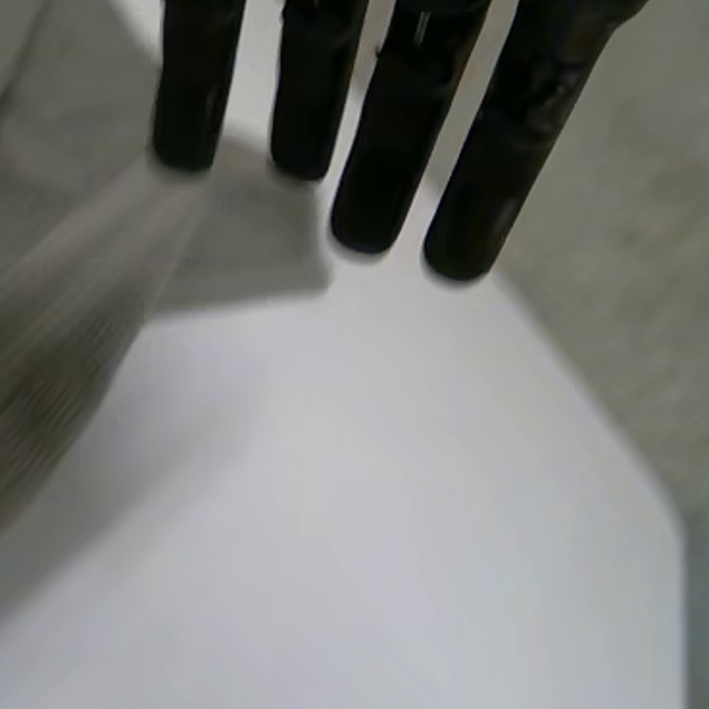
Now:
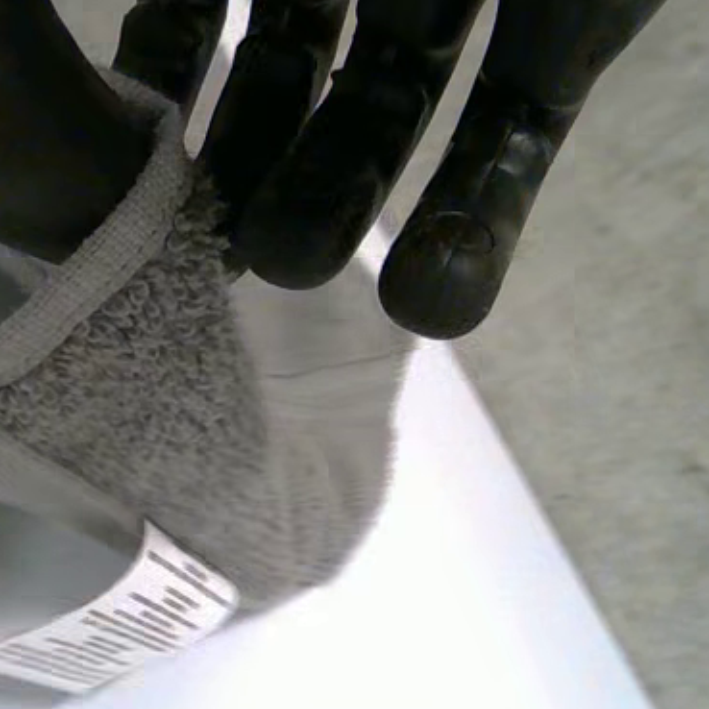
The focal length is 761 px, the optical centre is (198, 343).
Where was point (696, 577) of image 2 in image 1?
[642, 324]
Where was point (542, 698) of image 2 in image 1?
[521, 429]
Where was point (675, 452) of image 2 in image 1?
[616, 226]
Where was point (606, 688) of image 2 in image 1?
[576, 421]
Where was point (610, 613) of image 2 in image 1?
[578, 367]
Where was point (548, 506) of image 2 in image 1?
[519, 290]
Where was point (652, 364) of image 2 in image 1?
[589, 155]
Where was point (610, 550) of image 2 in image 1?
[572, 316]
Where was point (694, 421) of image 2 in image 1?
[628, 197]
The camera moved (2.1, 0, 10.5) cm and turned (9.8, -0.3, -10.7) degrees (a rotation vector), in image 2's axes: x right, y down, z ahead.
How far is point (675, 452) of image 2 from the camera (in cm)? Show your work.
In image 1: (616, 226)
Lens distortion: small
Without the rotation = (616, 226) rotated by (-9.8, 0.3, 10.7) degrees = (622, 436)
Shift in x = 622 - 675 = -53 px
Pixels from centre = 622 - 198 = 424 px
Depth = (focal length × move right - pixels from centre × move ahead) / shift = (761 × 2.1 - 424 × 10.5) / (-53) = (1598.1 - 4452) / (-53) = -2853.9 / (-53) = 53.8 cm
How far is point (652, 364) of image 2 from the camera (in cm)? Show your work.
In image 1: (589, 155)
Lens distortion: small
Without the rotation = (589, 155) rotated by (-9.8, 0.3, 10.7) degrees = (602, 362)
Shift in x = 602 - 652 = -50 px
Pixels from centre = 602 - 198 = 404 px
Depth = (focal length × move right - pixels from centre × move ahead) / shift = (761 × 2.1 - 404 × 10.5) / (-50) = (1598.1 - 4242) / (-50) = -2643.9 / (-50) = 52.9 cm
